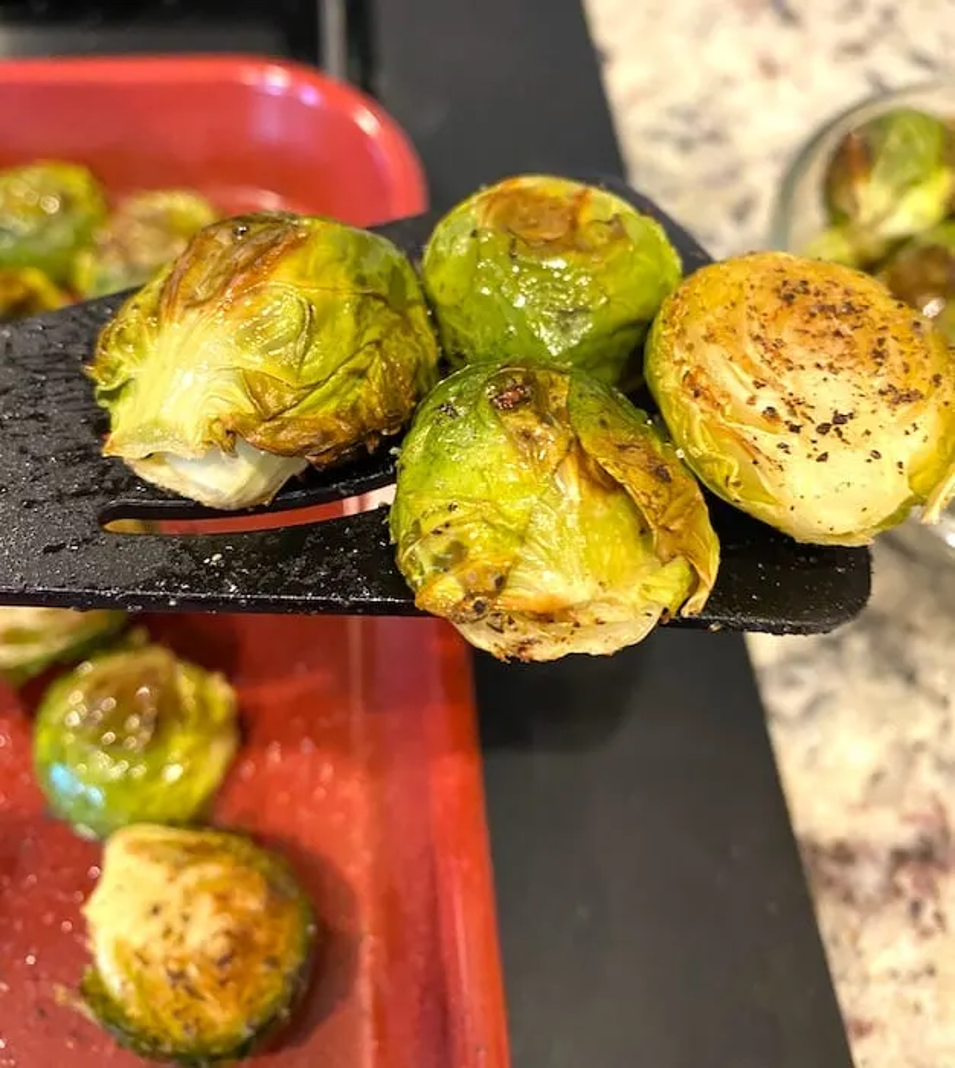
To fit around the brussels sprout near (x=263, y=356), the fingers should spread 4 centimetres.
